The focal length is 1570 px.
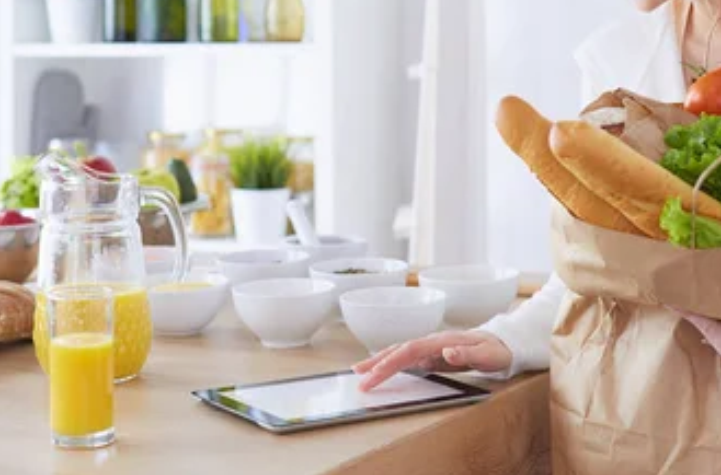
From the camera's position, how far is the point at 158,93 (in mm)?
3964

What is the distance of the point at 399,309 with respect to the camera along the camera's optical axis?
1729 millimetres

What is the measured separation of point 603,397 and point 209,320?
21.7 inches

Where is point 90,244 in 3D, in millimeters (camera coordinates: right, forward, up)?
(-266, 1545, -6)

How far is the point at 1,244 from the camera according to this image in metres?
2.06

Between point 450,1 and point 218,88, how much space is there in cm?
91

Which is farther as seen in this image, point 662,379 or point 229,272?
point 229,272

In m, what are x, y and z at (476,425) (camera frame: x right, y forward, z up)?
(0.11, 1.53, -0.18)

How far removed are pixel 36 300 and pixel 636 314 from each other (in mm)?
633

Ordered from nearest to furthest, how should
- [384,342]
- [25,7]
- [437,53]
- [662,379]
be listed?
1. [662,379]
2. [384,342]
3. [437,53]
4. [25,7]

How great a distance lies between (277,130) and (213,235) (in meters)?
0.39

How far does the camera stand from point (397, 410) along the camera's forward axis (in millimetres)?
1497

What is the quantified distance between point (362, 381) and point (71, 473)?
1.21 feet

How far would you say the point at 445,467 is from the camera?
1.48m

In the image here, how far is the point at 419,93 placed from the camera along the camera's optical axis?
3.53 m

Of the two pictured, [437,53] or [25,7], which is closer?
[437,53]

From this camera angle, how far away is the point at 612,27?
1.85 metres

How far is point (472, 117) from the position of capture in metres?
3.18

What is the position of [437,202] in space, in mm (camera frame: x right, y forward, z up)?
(156, 3185, 71)

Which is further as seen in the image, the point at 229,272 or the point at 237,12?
the point at 237,12

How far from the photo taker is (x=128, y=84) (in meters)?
4.00

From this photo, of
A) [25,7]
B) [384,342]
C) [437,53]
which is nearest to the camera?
[384,342]

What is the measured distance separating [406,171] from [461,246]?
52 cm
